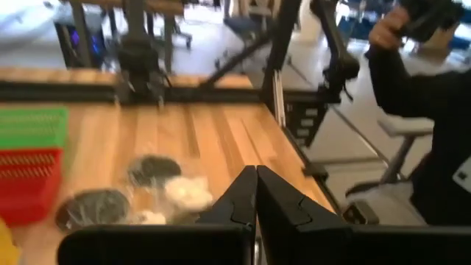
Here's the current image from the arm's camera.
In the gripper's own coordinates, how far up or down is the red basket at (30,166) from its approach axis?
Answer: down by 5.0 inches
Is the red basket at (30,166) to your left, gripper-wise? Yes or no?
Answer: yes
